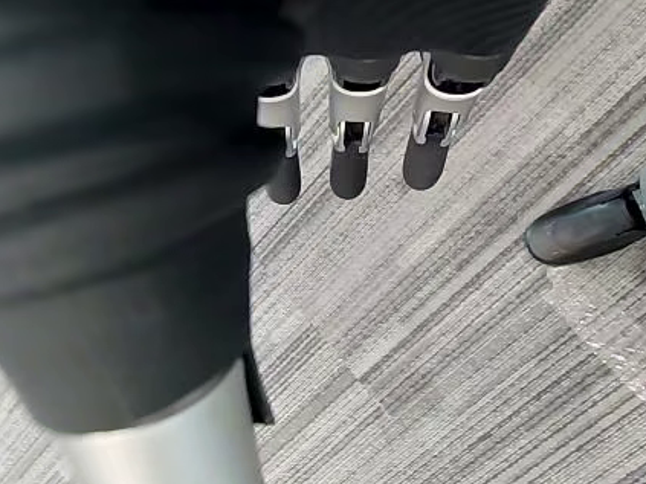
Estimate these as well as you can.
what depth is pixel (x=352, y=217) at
about 634 mm
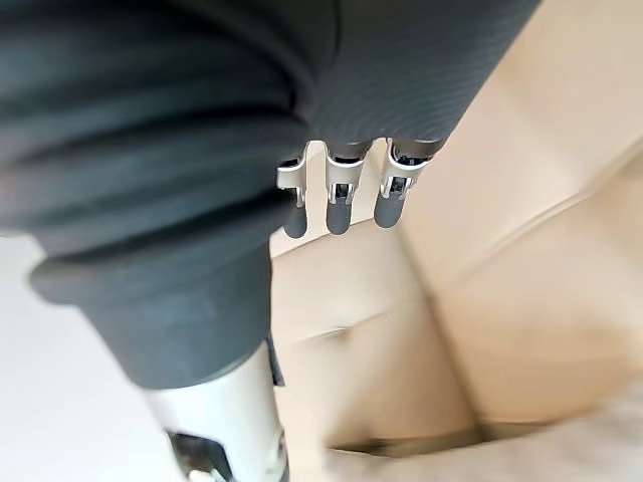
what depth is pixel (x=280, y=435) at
about 87 mm
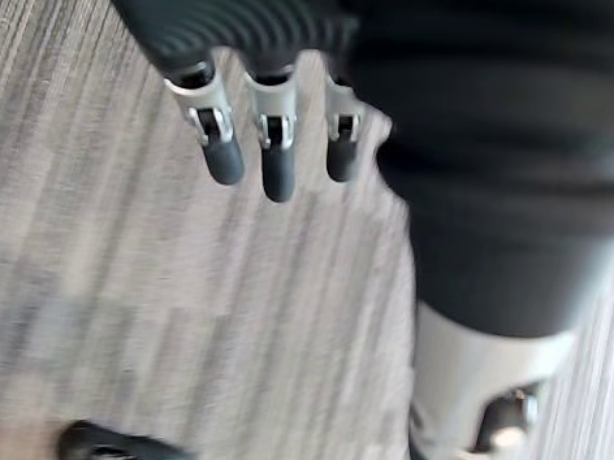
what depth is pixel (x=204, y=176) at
about 589 mm
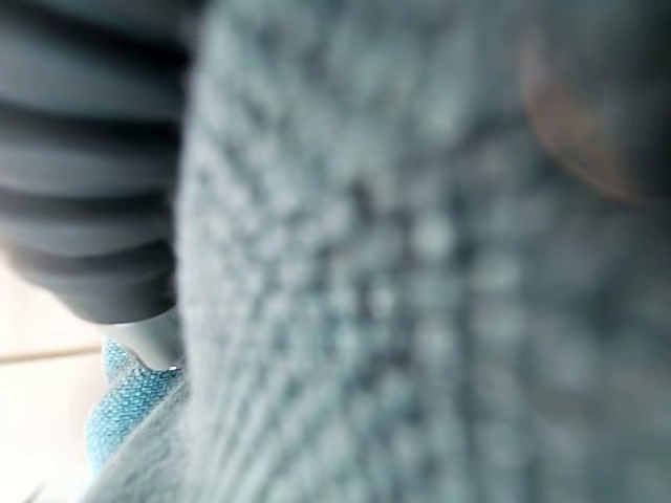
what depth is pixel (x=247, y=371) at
about 60 mm
